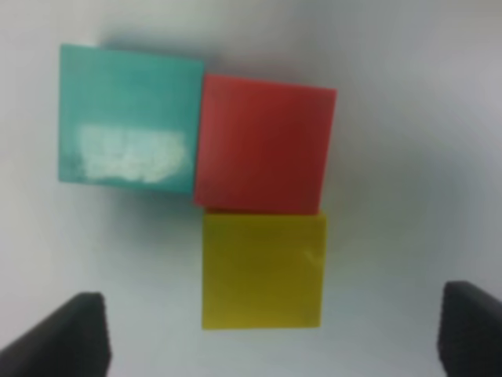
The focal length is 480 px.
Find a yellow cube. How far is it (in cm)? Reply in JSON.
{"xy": [263, 271], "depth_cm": 15.6}
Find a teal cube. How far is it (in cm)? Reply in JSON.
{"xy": [126, 117], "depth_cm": 14.3}
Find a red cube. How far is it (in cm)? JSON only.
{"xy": [266, 144], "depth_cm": 14.7}
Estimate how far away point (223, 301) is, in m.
0.16
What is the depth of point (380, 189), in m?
0.19
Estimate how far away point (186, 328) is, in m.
0.20
